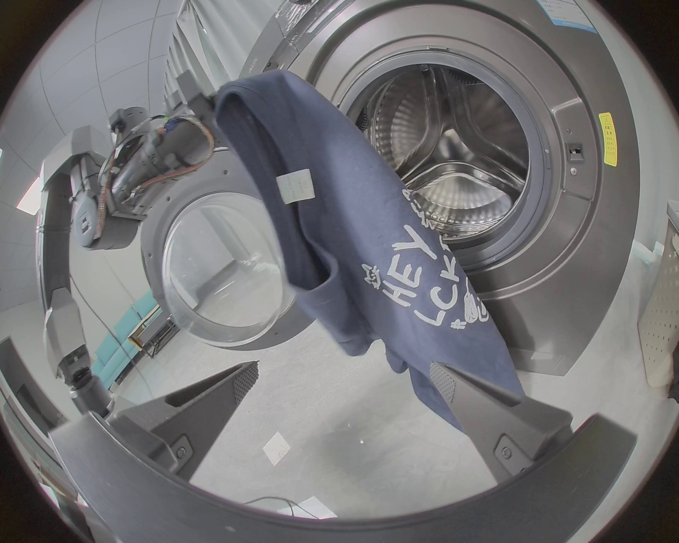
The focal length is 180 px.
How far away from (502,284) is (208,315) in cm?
58.5

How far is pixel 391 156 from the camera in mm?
503

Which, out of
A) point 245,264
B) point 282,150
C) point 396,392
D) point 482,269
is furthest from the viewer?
point 396,392

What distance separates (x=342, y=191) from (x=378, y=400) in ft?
1.695

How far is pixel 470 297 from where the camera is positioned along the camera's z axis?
0.629ft

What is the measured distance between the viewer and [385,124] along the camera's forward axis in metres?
0.450

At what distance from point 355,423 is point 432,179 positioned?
0.711 m

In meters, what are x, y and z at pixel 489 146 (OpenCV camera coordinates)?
(0.354, -0.293, 0.304)

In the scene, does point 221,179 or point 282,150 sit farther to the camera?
point 221,179

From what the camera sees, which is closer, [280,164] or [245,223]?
[280,164]

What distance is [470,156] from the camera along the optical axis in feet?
1.148

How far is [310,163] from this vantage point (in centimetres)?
16.3

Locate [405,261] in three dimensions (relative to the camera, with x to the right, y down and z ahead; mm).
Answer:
(66, -10, 179)

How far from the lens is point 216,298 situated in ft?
1.188

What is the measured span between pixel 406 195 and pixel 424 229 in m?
0.037

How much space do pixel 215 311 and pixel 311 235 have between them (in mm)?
339

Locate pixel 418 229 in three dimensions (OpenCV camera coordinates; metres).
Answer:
(0.076, -0.040, 0.166)

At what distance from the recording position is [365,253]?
0.645 feet

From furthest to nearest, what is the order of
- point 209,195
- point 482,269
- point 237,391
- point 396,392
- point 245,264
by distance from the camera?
point 396,392
point 245,264
point 209,195
point 482,269
point 237,391

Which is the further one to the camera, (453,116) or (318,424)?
(318,424)

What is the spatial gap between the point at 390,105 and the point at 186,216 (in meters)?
0.587

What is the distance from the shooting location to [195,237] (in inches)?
11.86

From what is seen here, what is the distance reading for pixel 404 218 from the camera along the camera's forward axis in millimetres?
163
